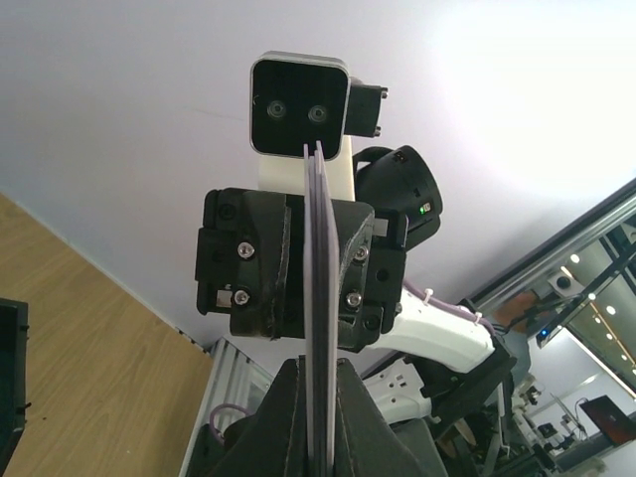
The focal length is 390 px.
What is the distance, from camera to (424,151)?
25.50 inches

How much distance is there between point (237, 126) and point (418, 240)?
431 mm

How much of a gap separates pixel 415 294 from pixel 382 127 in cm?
33.6

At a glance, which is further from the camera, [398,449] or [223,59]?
[223,59]

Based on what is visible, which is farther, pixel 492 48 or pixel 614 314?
pixel 614 314

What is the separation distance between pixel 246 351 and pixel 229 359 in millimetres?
55

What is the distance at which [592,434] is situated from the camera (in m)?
2.86

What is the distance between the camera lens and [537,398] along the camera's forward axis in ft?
10.78

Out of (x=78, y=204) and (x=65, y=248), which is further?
(x=78, y=204)

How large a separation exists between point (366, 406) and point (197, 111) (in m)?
0.63

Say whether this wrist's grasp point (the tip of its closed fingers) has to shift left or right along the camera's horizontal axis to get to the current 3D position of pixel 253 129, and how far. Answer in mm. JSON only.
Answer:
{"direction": "left", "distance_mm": 29}

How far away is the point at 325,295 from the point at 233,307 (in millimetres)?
114

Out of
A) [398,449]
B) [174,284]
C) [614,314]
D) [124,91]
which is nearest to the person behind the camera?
[398,449]

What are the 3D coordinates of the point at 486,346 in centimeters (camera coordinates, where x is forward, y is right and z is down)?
(42.8, 18.8, 11.4)

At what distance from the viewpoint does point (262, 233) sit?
14.3 centimetres

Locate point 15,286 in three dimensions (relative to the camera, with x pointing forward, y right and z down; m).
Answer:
(0.510, -0.398, 0.058)

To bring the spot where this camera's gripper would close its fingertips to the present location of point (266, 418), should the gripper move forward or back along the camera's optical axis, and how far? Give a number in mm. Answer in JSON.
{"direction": "back", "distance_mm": 30}

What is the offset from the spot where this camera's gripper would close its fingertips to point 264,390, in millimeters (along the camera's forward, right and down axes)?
(692, -106, 264)

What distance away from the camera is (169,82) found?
59.7 centimetres

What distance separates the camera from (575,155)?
2.175 feet

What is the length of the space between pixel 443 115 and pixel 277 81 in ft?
1.73

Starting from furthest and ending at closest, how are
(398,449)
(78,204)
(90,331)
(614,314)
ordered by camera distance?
(614,314) → (78,204) → (90,331) → (398,449)

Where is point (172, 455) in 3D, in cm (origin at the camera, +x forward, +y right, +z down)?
(52.7, -19.7, 29.1)

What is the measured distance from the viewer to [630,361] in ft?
10.69

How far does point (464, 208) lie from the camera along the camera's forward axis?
0.70m

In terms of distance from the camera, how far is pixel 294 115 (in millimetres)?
176

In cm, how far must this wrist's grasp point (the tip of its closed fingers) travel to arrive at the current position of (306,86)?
12.6
